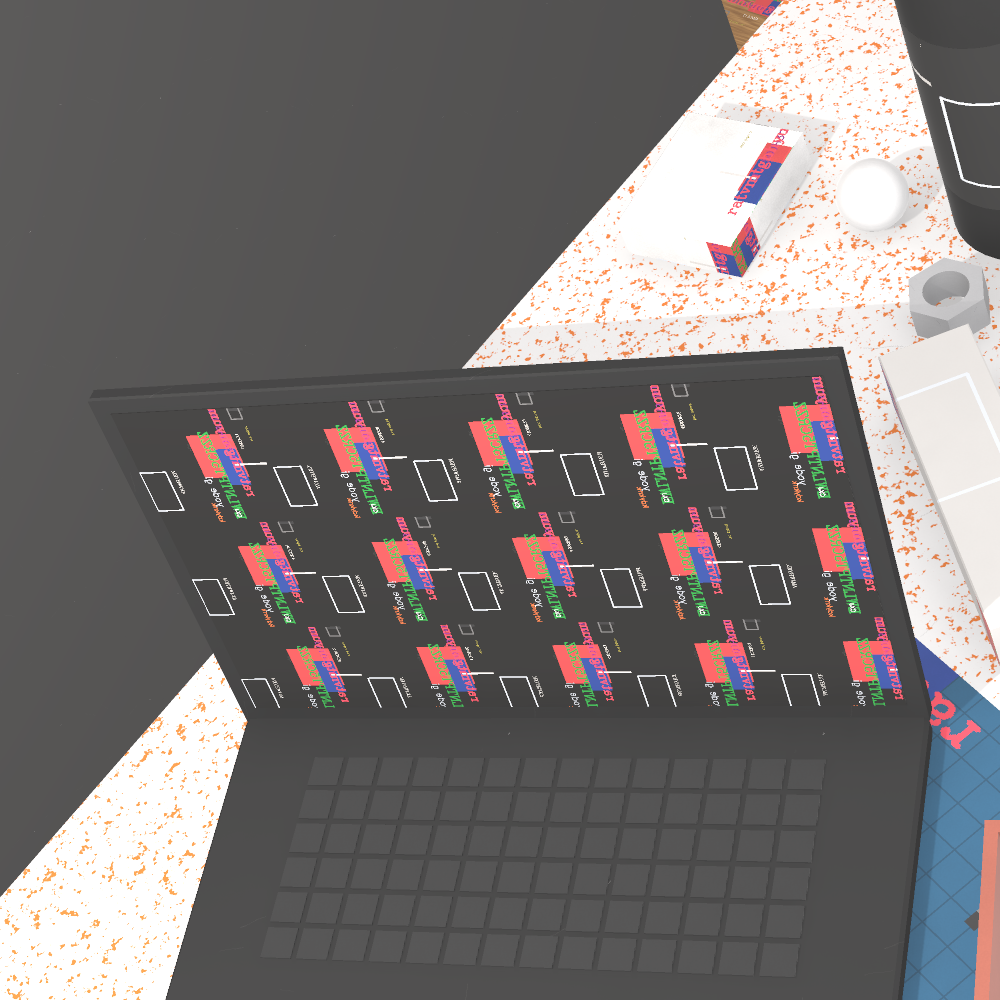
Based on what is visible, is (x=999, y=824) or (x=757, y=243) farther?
(x=757, y=243)

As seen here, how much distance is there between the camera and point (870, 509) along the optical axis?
108.1 cm

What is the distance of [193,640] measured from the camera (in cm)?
157.5

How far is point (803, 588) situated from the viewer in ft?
3.688

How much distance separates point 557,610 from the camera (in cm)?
117.6

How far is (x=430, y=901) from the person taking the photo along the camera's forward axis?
1188 millimetres

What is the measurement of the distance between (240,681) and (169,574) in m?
0.277

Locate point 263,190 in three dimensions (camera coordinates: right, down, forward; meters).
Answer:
(-0.139, -0.182, 1.479)

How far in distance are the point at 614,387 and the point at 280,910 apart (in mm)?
324

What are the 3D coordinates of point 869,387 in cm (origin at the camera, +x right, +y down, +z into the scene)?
(19.3, -5.9, 131.0)

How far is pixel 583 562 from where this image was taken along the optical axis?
114.9cm

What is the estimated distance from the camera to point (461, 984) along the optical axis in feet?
3.794

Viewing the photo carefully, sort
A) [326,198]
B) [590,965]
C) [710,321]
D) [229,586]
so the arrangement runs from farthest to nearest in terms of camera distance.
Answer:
[326,198]
[710,321]
[229,586]
[590,965]

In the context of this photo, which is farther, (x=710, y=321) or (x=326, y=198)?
(x=326, y=198)

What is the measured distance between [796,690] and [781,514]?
113mm

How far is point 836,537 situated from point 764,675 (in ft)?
0.331

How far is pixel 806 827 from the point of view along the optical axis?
45.19 inches
